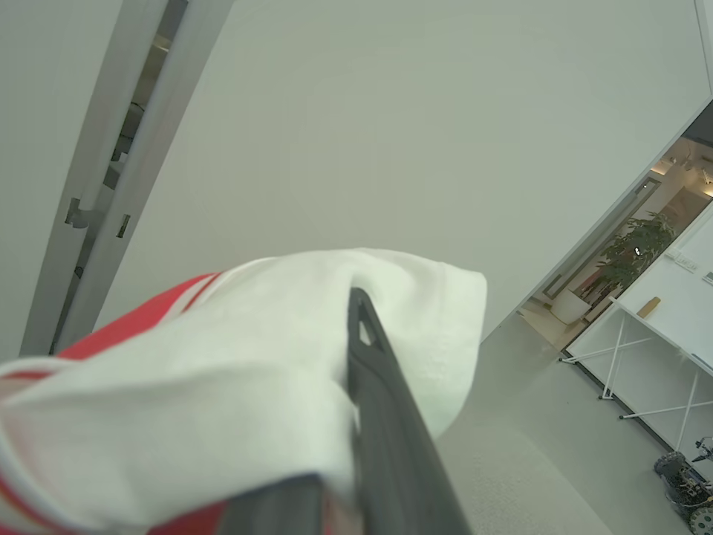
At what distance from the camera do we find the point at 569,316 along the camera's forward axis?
3969mm

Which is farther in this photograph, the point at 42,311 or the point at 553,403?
the point at 553,403

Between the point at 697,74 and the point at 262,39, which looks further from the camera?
the point at 697,74

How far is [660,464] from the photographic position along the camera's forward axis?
2.111 m

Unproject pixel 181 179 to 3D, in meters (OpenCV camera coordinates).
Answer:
(-0.221, -0.112, 0.451)

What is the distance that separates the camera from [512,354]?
2.621 meters

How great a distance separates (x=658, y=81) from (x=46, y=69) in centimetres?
101.1

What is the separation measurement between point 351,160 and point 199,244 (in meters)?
0.252

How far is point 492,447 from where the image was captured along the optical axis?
0.721 m

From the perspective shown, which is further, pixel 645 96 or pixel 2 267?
pixel 645 96

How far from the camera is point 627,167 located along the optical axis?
883mm

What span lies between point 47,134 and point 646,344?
140.96 inches

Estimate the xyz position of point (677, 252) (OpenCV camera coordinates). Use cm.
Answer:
(236.9, -11.1, 275.5)

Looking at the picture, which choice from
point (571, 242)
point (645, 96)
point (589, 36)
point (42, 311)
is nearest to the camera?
point (42, 311)

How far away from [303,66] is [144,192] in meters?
0.247

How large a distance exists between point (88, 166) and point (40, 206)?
7.5 centimetres

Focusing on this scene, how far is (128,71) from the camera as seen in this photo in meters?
0.371

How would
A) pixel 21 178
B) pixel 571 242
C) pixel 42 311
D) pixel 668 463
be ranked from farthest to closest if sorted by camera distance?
pixel 668 463 > pixel 571 242 > pixel 42 311 > pixel 21 178

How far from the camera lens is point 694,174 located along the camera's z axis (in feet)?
11.931

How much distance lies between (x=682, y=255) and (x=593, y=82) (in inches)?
111.98

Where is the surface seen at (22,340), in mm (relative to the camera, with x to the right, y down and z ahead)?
(-474, 102, 462)

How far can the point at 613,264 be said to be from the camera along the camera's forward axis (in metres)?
3.858

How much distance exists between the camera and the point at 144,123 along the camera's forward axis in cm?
40.3
